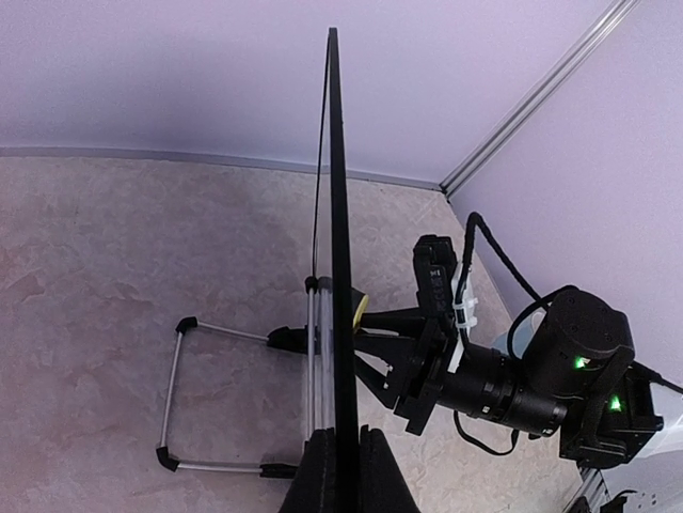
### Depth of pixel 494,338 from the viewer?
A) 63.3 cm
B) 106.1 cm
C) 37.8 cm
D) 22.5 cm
A)

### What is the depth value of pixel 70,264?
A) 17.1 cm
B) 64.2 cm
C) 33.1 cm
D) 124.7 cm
C)

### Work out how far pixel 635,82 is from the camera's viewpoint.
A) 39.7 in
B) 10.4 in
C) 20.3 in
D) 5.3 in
C)

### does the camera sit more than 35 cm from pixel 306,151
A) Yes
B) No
A)

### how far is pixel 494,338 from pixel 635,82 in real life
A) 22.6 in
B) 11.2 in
A)

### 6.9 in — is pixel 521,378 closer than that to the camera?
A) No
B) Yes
A)

